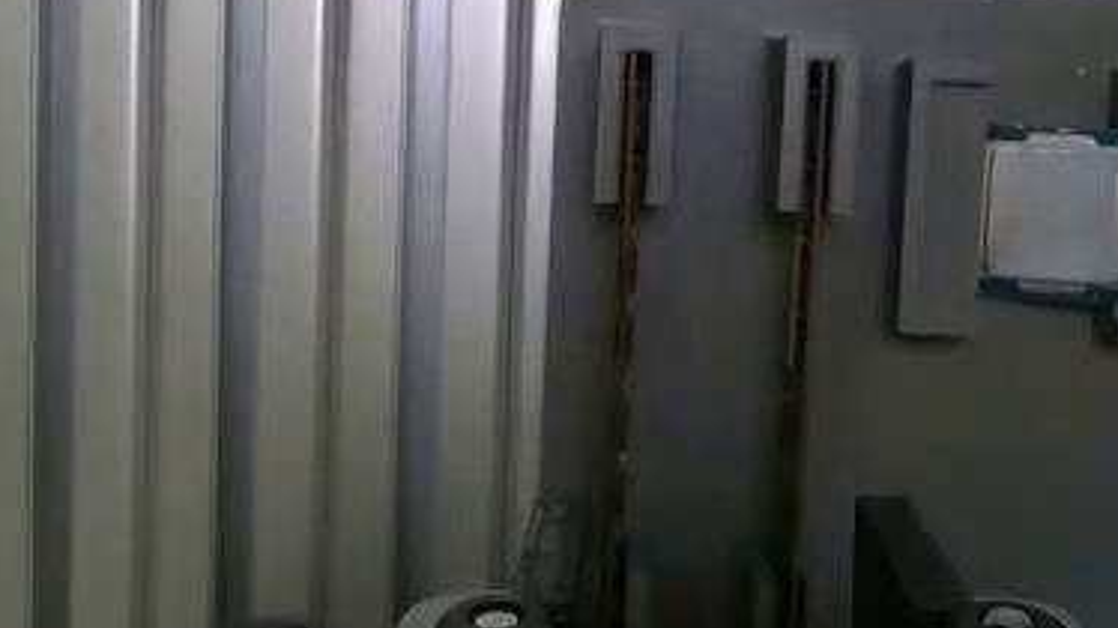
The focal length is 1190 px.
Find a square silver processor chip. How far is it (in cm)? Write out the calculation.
Position in the image: (1068, 192)
Edges: (1061, 292), (1069, 134)
Span in pixels = sqrt((1069 - 1061)**2 + (292 - 134)**2) = 158 px
Actual span ~ 3.3 cm
Depth = focal length * actual span / span in pixels = 1190 * 3.3 / 158 = 24.9 cm
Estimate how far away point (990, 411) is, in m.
0.26
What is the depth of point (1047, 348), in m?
0.26
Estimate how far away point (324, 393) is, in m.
0.26
